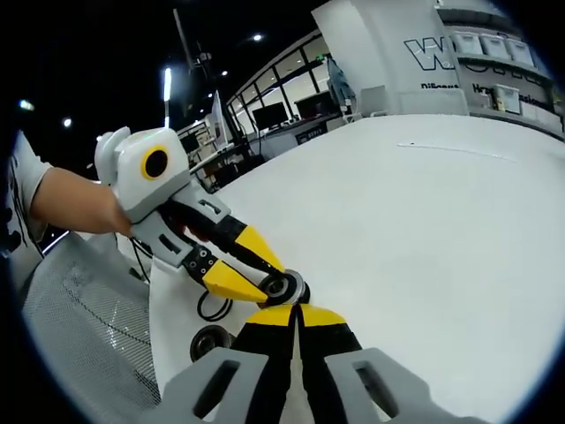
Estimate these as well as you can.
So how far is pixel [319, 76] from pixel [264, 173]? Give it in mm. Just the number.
3479
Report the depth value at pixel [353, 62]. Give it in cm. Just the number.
164.0
